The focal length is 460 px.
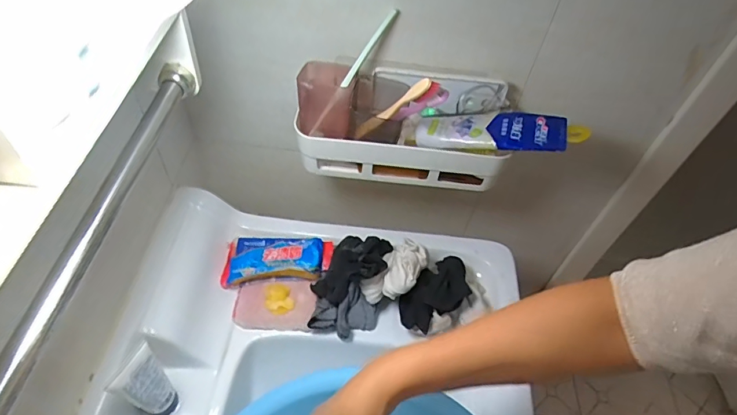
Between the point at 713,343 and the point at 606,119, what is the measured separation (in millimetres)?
391

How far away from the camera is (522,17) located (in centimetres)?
60.7

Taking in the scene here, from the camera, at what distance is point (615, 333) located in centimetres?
35.3

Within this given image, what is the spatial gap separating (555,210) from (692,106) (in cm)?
26.2

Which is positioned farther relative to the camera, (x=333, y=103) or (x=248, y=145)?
(x=248, y=145)

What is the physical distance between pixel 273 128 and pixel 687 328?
0.529 m

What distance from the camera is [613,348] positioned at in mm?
356

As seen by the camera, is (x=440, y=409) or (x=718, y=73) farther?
(x=718, y=73)

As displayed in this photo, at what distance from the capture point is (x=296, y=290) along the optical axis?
0.624m

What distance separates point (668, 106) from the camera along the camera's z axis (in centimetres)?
57.3

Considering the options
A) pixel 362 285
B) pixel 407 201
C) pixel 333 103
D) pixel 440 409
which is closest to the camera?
pixel 440 409

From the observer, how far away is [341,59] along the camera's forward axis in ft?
1.840

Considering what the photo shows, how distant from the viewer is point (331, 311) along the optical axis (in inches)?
23.41

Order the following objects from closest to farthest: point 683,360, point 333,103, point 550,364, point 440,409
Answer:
point 683,360 < point 550,364 < point 440,409 < point 333,103

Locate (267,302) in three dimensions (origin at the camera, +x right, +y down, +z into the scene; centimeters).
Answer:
(-13.4, 12.5, 60.6)

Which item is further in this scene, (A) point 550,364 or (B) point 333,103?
(B) point 333,103

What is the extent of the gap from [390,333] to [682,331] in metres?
0.367

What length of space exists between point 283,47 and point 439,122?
21.0cm

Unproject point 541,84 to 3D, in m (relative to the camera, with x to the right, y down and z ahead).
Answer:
(0.222, -0.157, 0.588)

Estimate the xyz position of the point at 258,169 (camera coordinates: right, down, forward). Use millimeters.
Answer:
(-172, -59, 718)

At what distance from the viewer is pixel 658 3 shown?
1.709 ft

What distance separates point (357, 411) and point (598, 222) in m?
0.572

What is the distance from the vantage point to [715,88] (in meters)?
0.544
